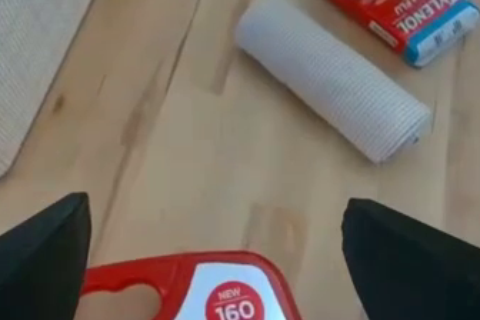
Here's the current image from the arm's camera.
Centering the claw on the small box at (413, 9) means moving it 19.1 centimeters to the right and 2.2 centimeters up.
